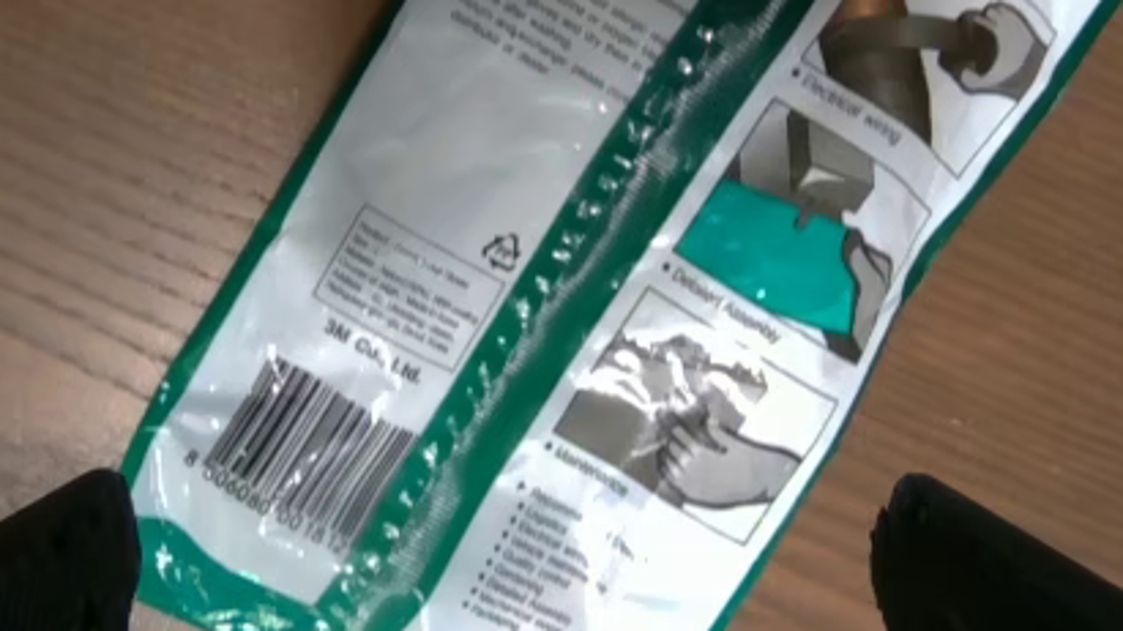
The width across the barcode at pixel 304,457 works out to 0.036 m.
